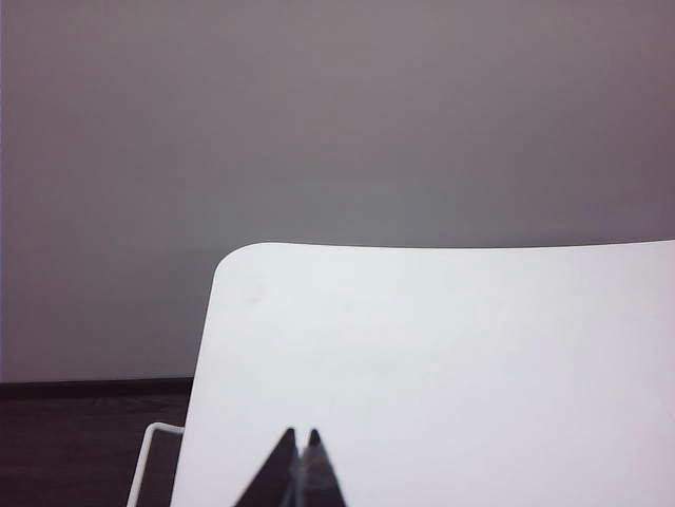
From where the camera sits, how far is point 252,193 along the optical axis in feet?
2.64

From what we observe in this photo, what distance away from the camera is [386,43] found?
0.68 metres

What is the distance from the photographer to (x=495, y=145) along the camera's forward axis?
793 millimetres

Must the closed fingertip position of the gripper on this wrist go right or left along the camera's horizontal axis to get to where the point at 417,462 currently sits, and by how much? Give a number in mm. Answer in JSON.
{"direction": "right", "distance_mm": 54}

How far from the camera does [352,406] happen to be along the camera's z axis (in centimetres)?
33.3

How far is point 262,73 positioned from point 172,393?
2.560 ft

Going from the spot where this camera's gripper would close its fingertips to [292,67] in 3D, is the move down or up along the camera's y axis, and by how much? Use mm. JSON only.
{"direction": "up", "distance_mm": 306}

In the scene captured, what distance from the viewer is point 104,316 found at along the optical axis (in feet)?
3.11

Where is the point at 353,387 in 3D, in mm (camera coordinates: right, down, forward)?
(5, 96, 346)

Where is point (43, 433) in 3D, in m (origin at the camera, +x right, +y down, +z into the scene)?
(-0.687, 0.406, 1.090)

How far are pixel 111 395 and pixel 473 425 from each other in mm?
1021

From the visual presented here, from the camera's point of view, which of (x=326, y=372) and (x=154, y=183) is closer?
(x=326, y=372)

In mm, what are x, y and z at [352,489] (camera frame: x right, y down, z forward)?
(4, 140, 286)

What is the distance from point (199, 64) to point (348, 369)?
0.51 meters

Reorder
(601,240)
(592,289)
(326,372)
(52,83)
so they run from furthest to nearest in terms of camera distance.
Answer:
(601,240), (52,83), (592,289), (326,372)

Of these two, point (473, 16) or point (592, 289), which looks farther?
point (473, 16)

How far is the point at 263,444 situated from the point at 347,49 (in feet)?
1.82

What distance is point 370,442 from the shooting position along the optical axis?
312 mm

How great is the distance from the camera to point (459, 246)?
0.92 meters

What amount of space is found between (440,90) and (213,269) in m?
0.51

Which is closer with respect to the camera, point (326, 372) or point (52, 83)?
point (326, 372)

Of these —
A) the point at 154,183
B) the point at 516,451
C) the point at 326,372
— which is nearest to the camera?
the point at 516,451

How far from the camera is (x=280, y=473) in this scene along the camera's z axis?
0.08 metres

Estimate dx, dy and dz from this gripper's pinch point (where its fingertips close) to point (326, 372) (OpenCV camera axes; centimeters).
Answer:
(-0.6, 4.9, 26.1)

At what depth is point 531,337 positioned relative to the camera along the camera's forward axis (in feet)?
1.28

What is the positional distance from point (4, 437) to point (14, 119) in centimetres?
78.5

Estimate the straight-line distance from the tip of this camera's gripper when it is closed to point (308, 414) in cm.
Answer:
24.3
